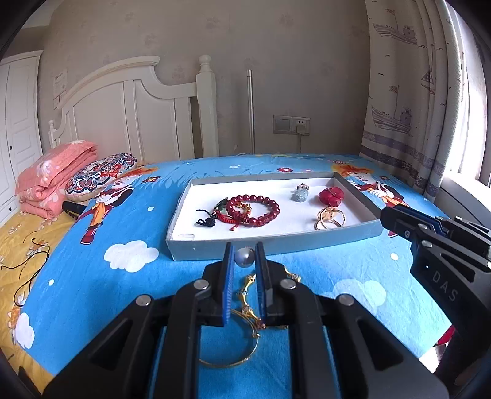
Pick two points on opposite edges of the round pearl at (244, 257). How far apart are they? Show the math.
Physical size ≈ 1.4 cm
Edges: (244, 247), (244, 268)
Size in pixels = 268 - 247 = 21 px
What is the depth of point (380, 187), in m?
0.364
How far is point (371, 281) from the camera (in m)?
0.164
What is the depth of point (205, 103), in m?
0.746
